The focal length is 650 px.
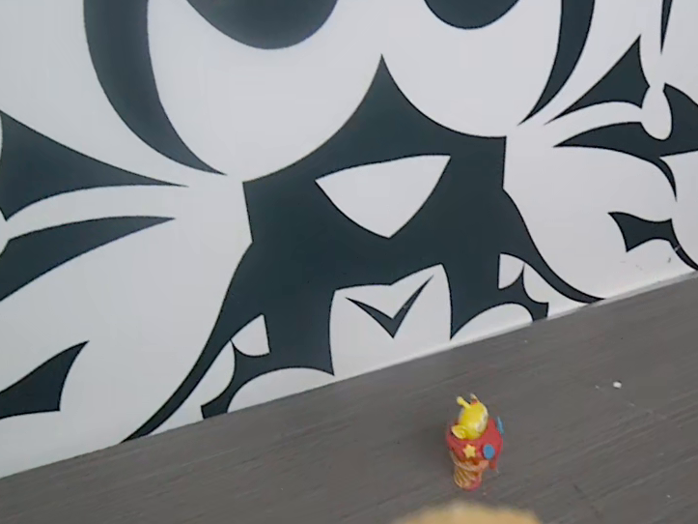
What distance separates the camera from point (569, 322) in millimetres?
632

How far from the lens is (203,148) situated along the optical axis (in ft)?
1.606

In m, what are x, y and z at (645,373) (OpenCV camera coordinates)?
(0.276, 0.096, 0.561)

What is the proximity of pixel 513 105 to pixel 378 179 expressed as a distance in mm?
131

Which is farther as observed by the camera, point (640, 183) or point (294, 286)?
point (640, 183)

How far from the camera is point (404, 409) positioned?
545 mm

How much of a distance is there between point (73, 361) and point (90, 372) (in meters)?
0.015

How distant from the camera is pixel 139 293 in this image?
0.515m

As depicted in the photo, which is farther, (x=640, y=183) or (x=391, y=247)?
(x=640, y=183)

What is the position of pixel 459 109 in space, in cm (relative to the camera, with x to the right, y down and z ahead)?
(9.5, -11.4, 54.3)

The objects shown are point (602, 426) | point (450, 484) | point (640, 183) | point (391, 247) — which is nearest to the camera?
point (450, 484)

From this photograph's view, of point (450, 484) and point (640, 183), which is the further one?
point (640, 183)

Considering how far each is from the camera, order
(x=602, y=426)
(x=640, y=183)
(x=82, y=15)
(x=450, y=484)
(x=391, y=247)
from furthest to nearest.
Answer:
(x=640, y=183) → (x=391, y=247) → (x=602, y=426) → (x=450, y=484) → (x=82, y=15)

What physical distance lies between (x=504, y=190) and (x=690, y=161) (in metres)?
0.228

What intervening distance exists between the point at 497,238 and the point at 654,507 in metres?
0.267

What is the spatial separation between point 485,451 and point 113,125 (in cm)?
32.2

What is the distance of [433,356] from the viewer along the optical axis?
1.970 ft

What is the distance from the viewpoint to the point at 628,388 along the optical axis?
0.546 meters

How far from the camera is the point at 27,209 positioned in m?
0.468

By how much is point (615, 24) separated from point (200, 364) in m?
0.446

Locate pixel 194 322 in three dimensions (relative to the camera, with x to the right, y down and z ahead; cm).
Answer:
(-11.8, 4.8, 53.8)

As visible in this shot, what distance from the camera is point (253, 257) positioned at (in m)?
0.534

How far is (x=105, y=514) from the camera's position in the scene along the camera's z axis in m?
0.475
